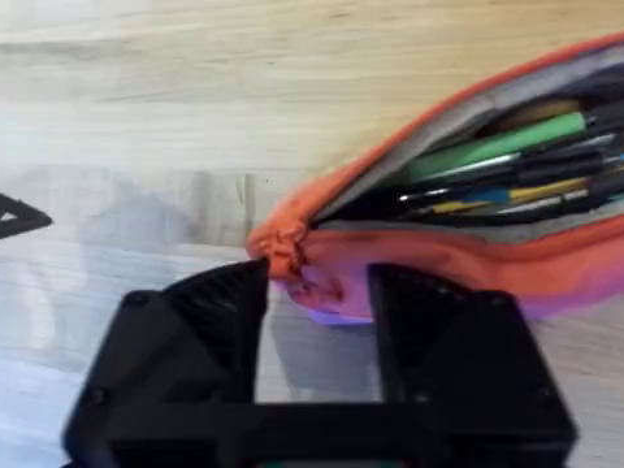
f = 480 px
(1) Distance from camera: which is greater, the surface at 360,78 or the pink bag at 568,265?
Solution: surface at 360,78
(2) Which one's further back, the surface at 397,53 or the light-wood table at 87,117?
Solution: light-wood table at 87,117
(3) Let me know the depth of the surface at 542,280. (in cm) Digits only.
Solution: 20.9
